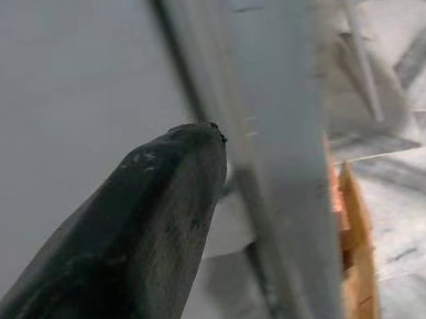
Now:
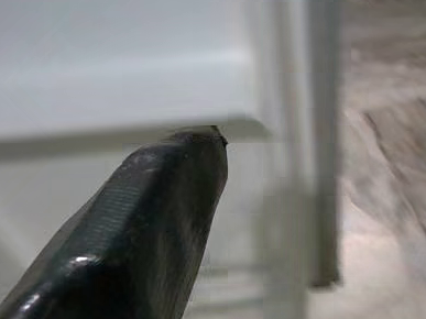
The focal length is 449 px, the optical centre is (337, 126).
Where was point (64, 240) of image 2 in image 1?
on the gripper
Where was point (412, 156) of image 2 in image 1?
out of view
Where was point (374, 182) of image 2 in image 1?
out of view
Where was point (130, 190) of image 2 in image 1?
on the gripper
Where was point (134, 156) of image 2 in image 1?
on the gripper
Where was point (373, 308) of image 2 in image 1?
out of view
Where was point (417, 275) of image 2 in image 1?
out of view
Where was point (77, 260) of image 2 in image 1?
on the gripper
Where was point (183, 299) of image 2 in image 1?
on the gripper
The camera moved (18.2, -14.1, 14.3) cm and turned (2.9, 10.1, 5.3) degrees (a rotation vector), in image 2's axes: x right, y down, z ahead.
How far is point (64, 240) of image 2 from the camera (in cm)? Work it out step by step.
Same point in image 1: it moves with the camera, so can't triangulate
Depth: about 5.9 cm
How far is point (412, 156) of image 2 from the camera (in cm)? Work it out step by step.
Same point in image 1: out of view, so can't triangulate
Depth: about 115.8 cm
